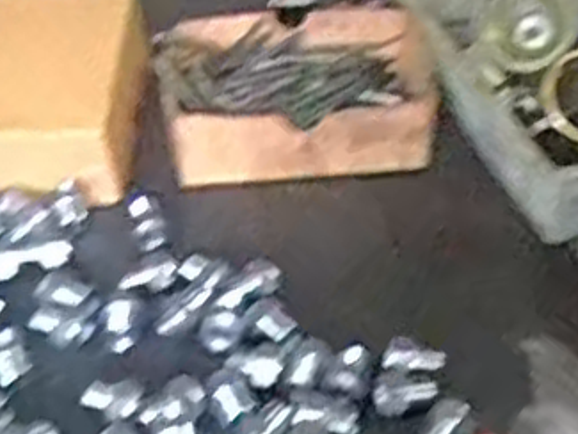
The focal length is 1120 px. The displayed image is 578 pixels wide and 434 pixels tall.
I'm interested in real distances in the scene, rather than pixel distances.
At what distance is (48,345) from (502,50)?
14.94 inches

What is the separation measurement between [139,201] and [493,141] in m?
0.229

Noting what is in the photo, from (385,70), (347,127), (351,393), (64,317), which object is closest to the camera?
(351,393)

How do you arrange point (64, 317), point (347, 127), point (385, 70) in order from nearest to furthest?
1. point (64, 317)
2. point (347, 127)
3. point (385, 70)

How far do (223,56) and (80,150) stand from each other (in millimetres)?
141

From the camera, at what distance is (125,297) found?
62.9 cm

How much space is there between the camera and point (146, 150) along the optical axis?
2.441ft

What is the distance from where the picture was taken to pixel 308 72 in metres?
0.752

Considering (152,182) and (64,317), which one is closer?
(64,317)

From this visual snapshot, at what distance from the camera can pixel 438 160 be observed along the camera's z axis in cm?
71.4

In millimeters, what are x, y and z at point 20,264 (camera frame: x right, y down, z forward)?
(-156, 27, 656)

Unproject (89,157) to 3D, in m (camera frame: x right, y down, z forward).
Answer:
(-0.122, -0.036, 0.687)

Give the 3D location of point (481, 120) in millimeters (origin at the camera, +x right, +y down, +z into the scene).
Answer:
(125, -63, 727)

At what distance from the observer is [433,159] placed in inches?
27.93

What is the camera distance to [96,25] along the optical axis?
0.742 meters

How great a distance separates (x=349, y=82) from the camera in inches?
29.82

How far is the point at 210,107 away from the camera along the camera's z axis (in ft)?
2.303

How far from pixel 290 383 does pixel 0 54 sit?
0.309 metres

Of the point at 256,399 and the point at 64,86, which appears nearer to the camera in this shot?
the point at 256,399

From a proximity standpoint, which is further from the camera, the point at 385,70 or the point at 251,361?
the point at 385,70

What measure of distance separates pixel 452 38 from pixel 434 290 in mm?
181

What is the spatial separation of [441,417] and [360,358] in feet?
0.174

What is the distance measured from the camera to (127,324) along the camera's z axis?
0.615 m
